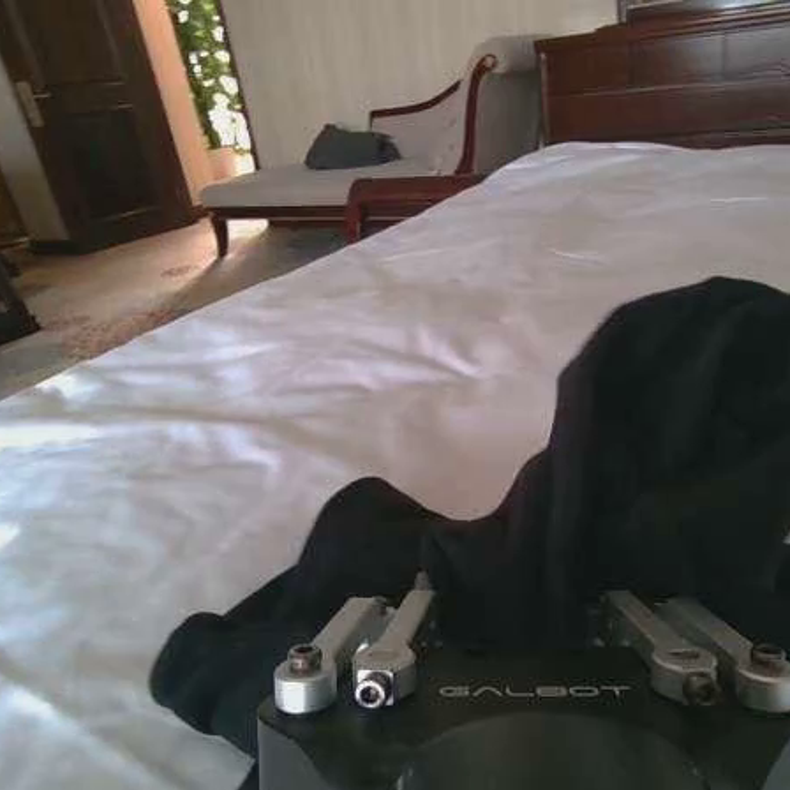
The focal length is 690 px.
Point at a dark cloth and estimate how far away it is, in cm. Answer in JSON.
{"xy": [337, 149], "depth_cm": 357.5}
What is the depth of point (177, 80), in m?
4.524
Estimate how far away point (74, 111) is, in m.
4.050
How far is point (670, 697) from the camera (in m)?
0.116
